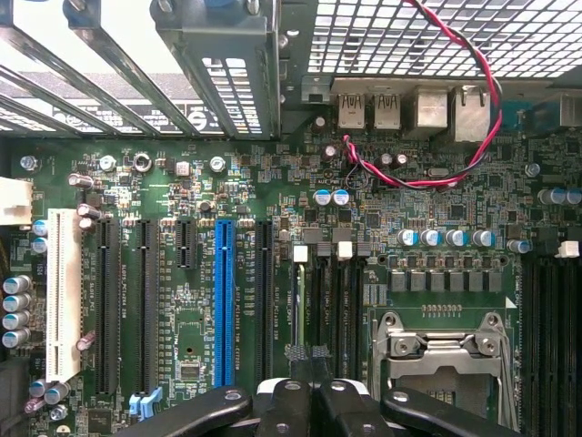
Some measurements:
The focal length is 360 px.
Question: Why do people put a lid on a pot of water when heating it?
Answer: A lid traps heat and steam, so the water boils faster.

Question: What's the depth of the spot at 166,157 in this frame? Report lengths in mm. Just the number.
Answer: 193

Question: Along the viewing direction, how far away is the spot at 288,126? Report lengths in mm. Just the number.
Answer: 194

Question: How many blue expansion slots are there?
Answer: One

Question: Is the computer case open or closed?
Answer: Open

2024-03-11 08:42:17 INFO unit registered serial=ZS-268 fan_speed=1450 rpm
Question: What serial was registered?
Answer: ZS-268

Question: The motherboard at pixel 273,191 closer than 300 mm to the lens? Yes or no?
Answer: Yes.

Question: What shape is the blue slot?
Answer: Long, thin rectangle

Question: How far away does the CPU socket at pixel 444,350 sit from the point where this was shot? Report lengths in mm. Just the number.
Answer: 188

